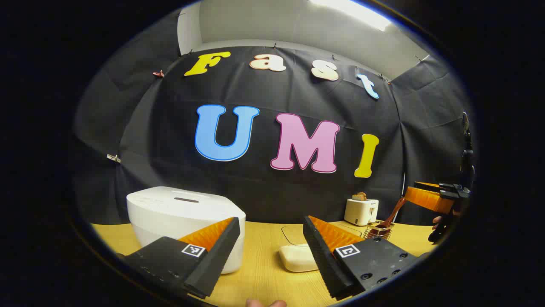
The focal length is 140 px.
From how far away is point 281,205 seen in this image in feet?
2.123

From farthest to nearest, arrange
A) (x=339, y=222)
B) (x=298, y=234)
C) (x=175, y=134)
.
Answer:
1. (x=339, y=222)
2. (x=175, y=134)
3. (x=298, y=234)

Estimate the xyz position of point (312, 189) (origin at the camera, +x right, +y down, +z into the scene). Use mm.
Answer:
(204, 194, 660)

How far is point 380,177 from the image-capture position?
0.670m

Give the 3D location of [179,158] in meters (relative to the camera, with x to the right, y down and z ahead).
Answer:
(-0.478, 0.010, 0.586)

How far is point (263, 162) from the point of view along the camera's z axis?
2.074 feet

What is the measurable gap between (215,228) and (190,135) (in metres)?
0.663

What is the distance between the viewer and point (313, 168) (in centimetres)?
64.8

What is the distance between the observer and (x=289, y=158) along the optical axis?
639mm

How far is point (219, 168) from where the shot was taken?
605 millimetres

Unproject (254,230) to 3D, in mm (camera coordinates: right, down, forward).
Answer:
(-80, 378, 525)

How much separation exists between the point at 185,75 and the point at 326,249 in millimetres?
1114

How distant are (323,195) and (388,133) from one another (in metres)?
0.661

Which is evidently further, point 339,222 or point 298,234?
point 339,222

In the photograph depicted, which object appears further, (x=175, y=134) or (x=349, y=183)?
(x=349, y=183)

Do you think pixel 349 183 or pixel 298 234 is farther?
pixel 349 183

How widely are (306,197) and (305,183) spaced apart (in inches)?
3.26

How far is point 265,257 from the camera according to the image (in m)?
0.316

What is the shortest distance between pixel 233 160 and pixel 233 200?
8.95 inches

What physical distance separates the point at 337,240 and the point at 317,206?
655mm

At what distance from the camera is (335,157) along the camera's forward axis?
0.662 metres

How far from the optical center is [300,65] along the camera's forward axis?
695 millimetres

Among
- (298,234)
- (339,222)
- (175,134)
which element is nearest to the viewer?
(298,234)
